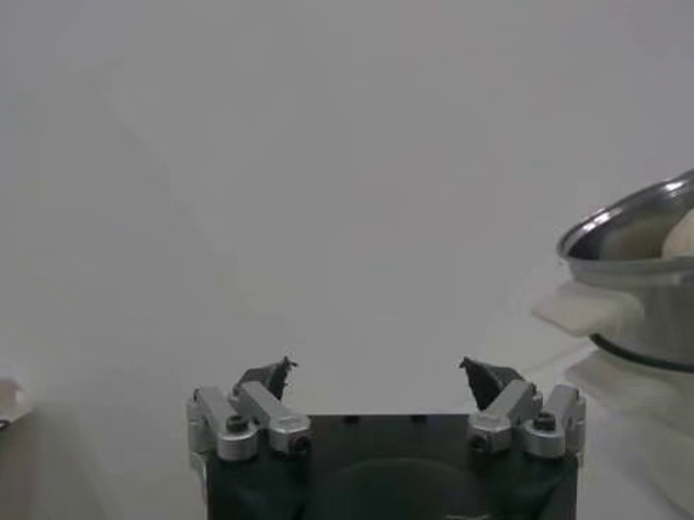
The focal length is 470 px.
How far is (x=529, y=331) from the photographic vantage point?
0.669 meters

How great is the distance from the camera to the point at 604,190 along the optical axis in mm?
645

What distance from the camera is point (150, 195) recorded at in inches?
23.96

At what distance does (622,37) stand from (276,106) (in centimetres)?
47.5

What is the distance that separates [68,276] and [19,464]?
0.946 feet

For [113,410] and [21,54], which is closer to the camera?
[21,54]

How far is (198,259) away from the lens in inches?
24.62

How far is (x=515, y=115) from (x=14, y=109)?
64.5cm

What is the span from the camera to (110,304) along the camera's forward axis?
0.628 metres

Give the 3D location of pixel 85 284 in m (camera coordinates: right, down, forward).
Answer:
(-0.349, 0.033, 0.621)

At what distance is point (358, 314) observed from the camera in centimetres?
65.0

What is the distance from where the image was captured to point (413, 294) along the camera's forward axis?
25.62 inches

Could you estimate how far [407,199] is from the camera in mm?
632

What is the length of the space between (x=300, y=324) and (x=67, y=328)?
315 mm

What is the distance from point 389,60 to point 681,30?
403 mm

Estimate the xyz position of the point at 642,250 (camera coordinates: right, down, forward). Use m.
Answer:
(0.273, -0.008, 0.423)

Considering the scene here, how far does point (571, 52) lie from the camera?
618 mm

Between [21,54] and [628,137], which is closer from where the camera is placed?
[21,54]

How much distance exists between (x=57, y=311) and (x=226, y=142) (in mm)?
323

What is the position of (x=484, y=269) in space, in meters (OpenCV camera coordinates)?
(0.193, 0.013, 0.652)
